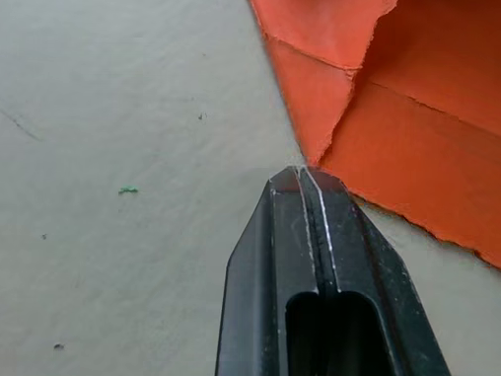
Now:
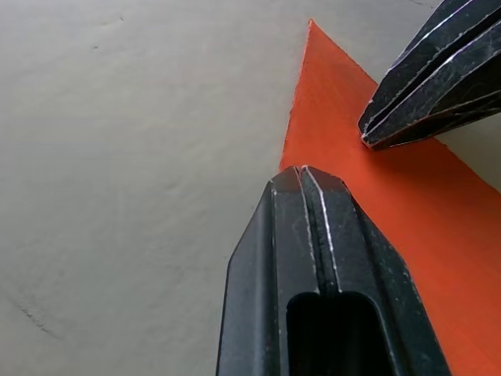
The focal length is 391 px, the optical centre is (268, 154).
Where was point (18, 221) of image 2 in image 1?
[29, 82]
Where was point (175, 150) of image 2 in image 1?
[157, 32]
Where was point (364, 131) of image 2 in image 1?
moved
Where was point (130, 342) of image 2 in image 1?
[115, 168]
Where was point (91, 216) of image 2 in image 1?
[87, 80]
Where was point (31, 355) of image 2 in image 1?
[41, 174]
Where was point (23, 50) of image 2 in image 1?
out of view
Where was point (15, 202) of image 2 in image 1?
[27, 68]
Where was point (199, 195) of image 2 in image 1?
[175, 67]
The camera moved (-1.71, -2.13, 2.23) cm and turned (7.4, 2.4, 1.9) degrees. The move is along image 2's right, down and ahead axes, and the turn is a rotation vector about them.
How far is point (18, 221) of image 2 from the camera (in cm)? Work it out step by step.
In image 1: (29, 82)
Lens distortion: small
With the camera's turn undone = (29, 82) rotated by (-7.4, -2.4, -1.9) degrees = (8, 140)
Disparity in y = 140 - 221 = -81 px
Pixels from centre = 140 - 154 = -14 px
Depth = (focal length × move down - pixels from centre × move ahead) / disparity = (391 × (-2.13) - (-14) × 2.23) / (-81) = (-832.83 - (-31.22)) / (-81) = -801.61 / (-81) = 9.9 cm
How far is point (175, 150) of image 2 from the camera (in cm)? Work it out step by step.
In image 1: (157, 32)
Lens distortion: small
With the camera's turn undone = (157, 32) rotated by (-7.4, -2.4, -1.9) degrees = (140, 88)
Disparity in y = 88 - 150 = -62 px
Pixels from centre = 88 - 154 = -66 px
Depth = (focal length × move down - pixels from centre × move ahead) / disparity = (391 × (-2.13) - (-66) × 2.23) / (-62) = (-832.83 - (-147.18)) / (-62) = -685.65 / (-62) = 11.1 cm
